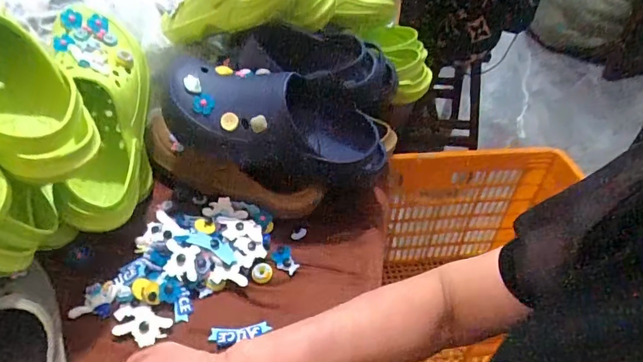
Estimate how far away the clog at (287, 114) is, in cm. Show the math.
Endpoints: (163, 100), (379, 135)
Actual size ≈ 27.3 cm
Apparent size = √((379 − 163)² + (135 − 100)²) = 219 px
Focal length ≈ 460 px
Depth = focal length × actual size ÷ apparent size = 460 × 27.3 ÷ 219 = 57.3 cm
